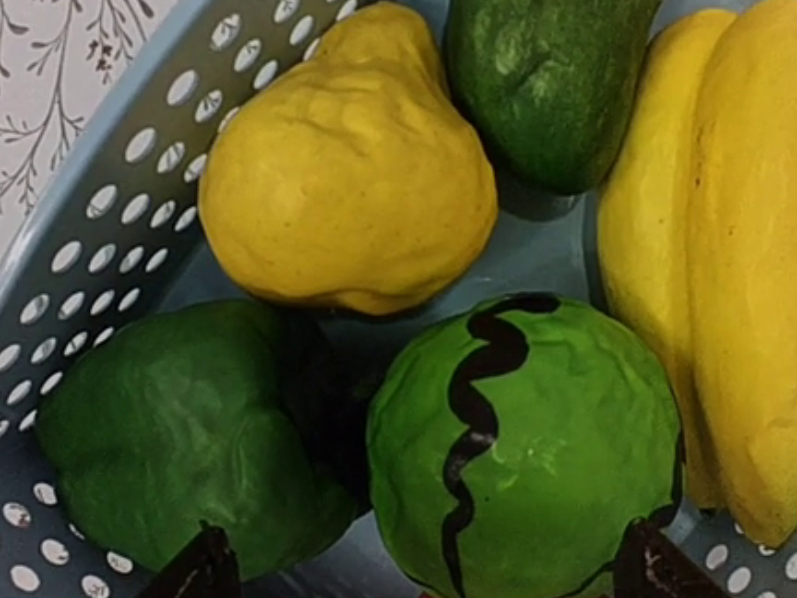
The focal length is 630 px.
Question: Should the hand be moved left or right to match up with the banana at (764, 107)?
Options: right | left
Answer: right

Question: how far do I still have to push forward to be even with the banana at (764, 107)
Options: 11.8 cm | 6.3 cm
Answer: 6.3 cm

